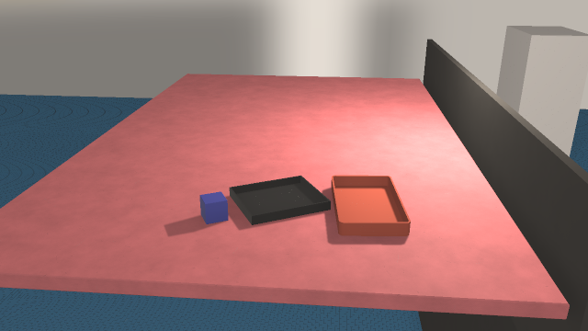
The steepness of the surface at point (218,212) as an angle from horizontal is 90 deg.
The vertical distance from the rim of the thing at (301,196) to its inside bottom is 0.018 m.
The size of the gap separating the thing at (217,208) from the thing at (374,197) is 0.221 m.
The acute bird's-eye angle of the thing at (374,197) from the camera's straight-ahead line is 0 deg.
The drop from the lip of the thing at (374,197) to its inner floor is 0.025 m.
